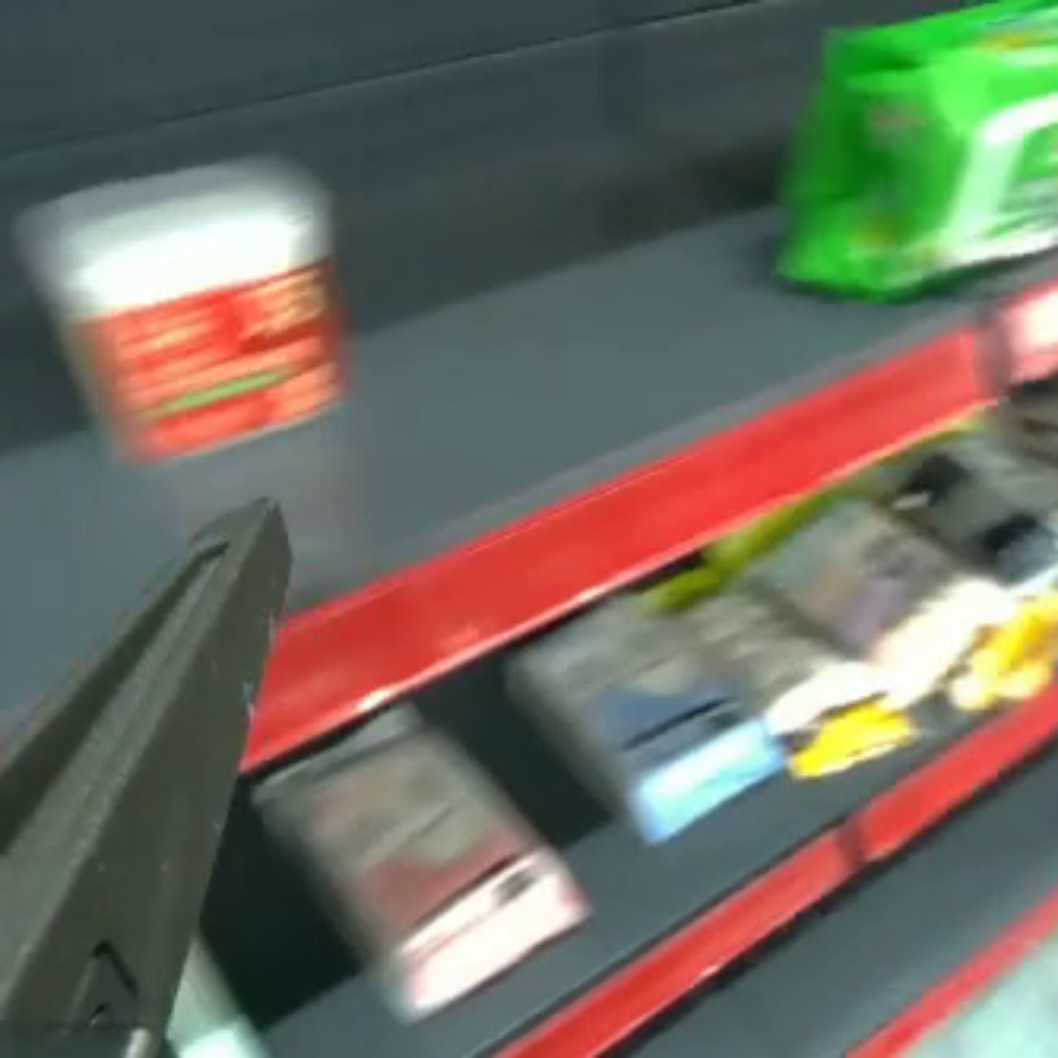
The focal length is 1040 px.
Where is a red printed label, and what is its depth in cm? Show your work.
Pixel: (213, 359)
Opposite edges: (104, 395), (335, 338)
Apparent size = √((335 - 104)² + (395 - 338)²) = 238 px
True size ≈ 8.7 cm
Depth = focal length · true size / apparent size = 1040 · 8.7 / 238 = 38.0 cm
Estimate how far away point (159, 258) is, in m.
0.36
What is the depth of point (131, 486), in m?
0.40
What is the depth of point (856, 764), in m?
0.80
